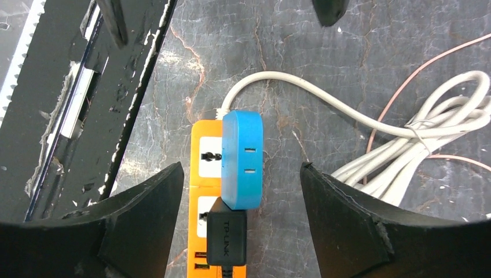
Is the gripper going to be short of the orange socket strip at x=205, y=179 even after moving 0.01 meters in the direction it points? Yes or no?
Yes
